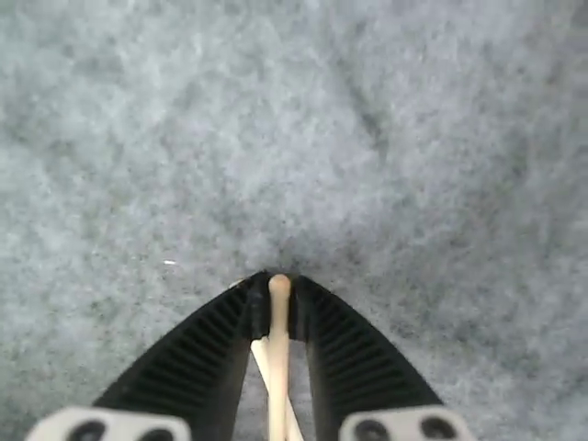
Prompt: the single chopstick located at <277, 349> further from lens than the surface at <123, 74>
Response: yes

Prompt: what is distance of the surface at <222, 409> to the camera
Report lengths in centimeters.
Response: Somewhere near 8.7 cm.

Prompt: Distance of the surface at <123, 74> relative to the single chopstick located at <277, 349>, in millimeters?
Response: About 88 mm apart.

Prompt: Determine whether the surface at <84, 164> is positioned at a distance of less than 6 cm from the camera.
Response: no

